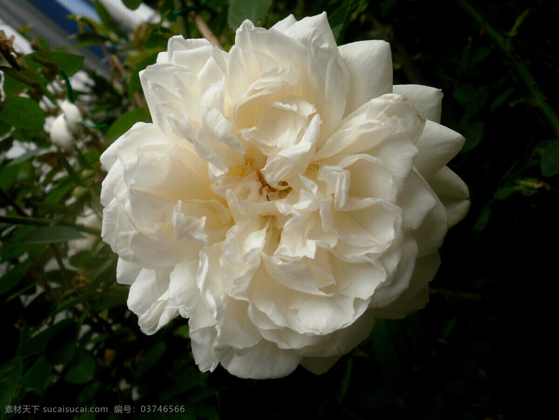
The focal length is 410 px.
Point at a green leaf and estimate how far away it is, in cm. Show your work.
Pixel: (52, 235)
Endpoints: (21, 240), (84, 236)
Size in the image = √((84 − 21)² + (240 − 236)²) = 63 px
Real size ≈ 2.3 cm
Distance from the camera = focal length × real size / size in the image = 410 × 2.3 / 63 = 15.0 cm
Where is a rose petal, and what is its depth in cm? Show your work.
Pixel: (366, 71)
Endpoints: (350, 113), (371, 41)
Size in the image = √((371 − 350)² + (113 − 41)²) = 75 px
Real size ≈ 1.9 cm
Distance from the camera = focal length × real size / size in the image = 410 × 1.9 / 75 = 10.4 cm
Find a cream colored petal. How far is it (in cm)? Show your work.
Pixel: (260, 361)
Endpoints: (220, 361), (299, 361)
Size in the image = 299 − 220 = 79 px
Real size ≈ 2.0 cm
Distance from the camera = focal length × real size / size in the image = 410 × 2.0 / 79 = 10.4 cm
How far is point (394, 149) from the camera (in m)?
0.095
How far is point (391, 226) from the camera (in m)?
0.095
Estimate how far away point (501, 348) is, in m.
0.163
